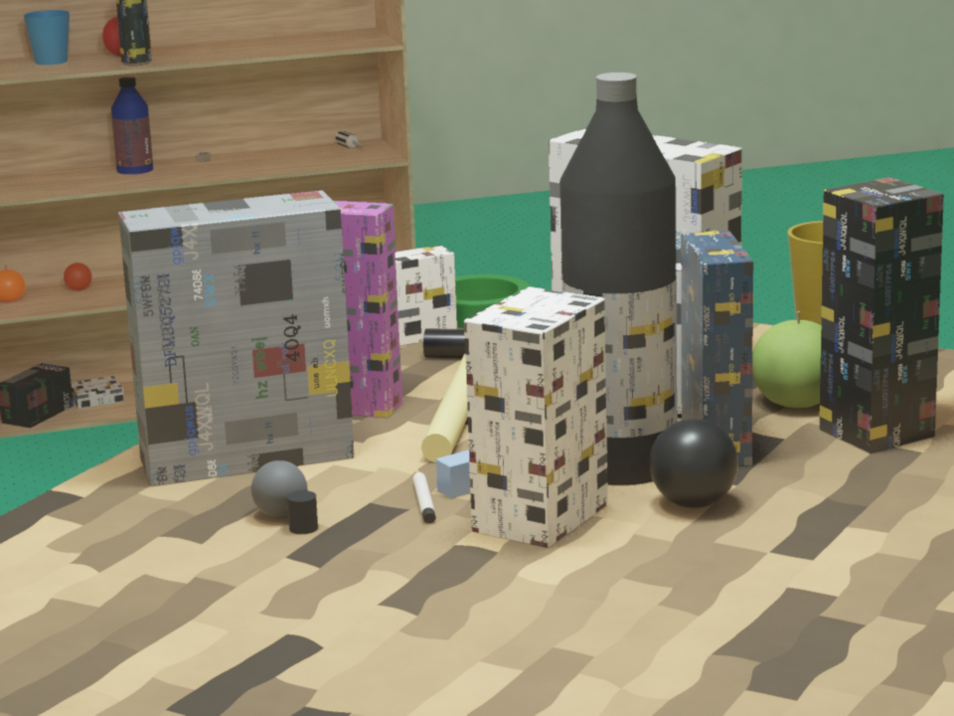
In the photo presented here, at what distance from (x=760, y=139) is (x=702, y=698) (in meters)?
4.324

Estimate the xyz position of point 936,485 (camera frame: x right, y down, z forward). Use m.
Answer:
(0.351, 0.097, 1.653)

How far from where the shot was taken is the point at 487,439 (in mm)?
1566

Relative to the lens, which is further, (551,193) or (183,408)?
(551,193)

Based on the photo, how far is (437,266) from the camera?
200.9 cm

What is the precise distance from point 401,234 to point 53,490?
2.385m

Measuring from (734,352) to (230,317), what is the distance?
39.2cm

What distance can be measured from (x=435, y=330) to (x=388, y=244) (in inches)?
7.29

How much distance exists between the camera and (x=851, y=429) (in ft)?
5.690

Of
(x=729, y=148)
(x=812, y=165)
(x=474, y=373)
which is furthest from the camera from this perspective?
(x=812, y=165)

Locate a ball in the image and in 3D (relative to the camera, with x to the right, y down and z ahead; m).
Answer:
(694,462), at (0.159, 0.077, 1.590)

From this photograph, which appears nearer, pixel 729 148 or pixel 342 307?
pixel 342 307

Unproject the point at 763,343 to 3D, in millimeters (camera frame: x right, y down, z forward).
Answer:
(239, -12, 1806)

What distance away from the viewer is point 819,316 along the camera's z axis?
75.70 inches

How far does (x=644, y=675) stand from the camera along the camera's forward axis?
137.3cm

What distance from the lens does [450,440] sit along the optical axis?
68.02 inches

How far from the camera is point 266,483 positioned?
1615 millimetres

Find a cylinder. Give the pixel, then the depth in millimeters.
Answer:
[302,512], 1599 millimeters

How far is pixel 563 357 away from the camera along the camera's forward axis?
1545mm
